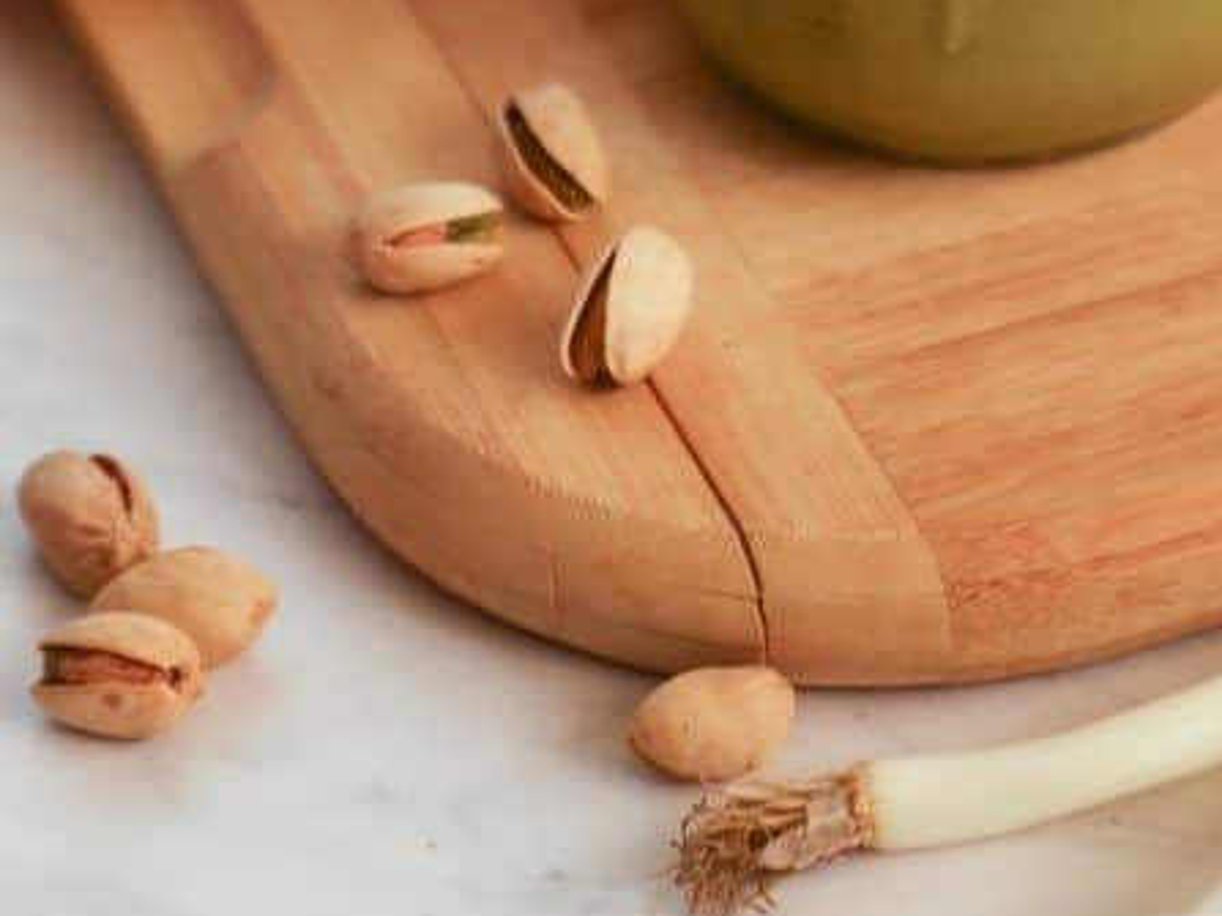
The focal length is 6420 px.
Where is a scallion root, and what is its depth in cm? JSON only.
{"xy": [766, 838], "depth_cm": 74.2}
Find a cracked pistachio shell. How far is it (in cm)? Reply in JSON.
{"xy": [198, 600], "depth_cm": 77.7}
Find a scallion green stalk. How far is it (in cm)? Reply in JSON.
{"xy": [1124, 742], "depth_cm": 75.3}
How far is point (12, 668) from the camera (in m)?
0.780
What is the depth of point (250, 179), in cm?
84.3
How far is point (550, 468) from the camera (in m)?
0.788
